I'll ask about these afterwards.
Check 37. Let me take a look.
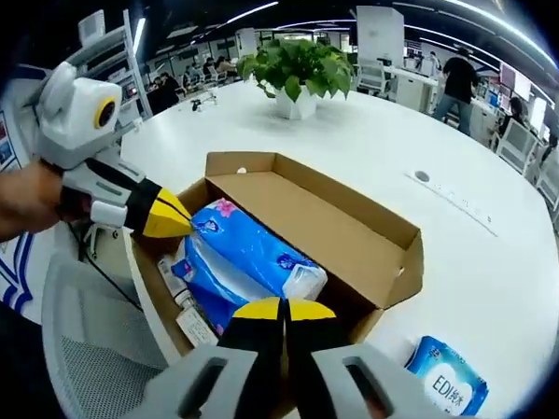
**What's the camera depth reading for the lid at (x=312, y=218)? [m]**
0.257 metres

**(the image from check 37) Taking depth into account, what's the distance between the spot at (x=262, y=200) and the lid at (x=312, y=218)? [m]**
0.072 metres

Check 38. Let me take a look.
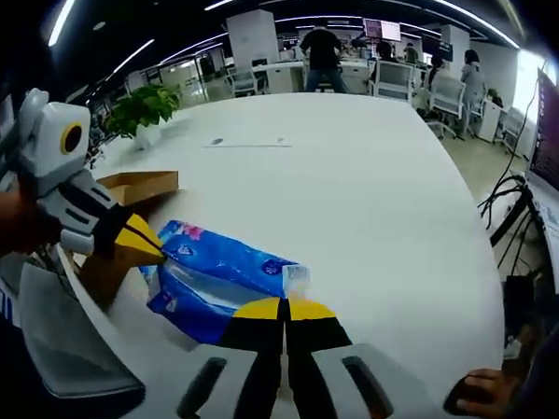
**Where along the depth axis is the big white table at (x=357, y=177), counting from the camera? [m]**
0.357 metres

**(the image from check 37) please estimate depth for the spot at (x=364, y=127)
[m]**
0.560 metres

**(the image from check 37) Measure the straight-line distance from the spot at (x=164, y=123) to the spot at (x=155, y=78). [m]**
6.124 metres

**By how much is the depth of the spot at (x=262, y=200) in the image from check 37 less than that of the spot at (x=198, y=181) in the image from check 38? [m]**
0.165 metres

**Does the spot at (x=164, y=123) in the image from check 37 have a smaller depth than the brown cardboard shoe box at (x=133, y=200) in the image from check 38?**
nope

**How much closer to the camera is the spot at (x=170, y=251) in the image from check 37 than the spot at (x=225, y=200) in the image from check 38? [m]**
0.083 metres

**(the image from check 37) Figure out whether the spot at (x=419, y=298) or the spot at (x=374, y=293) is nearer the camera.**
the spot at (x=374, y=293)

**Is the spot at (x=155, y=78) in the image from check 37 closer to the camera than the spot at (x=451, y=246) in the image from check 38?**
nope

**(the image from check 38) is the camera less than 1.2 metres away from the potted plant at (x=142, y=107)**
yep

